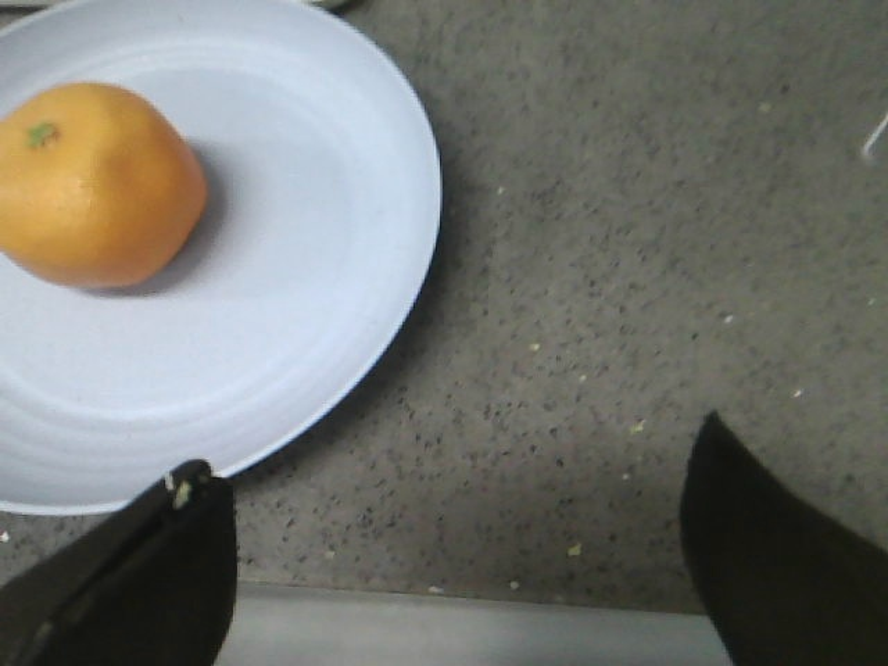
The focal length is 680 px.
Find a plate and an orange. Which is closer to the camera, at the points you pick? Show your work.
Plate: pixel (211, 361), depth ≈ 25.3 cm
Orange: pixel (103, 186), depth ≈ 22.0 cm
Compare the depths: 22.0 < 25.3
Closer to the camera: orange
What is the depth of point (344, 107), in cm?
28.7
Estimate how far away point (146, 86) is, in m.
0.303
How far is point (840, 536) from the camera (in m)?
0.083
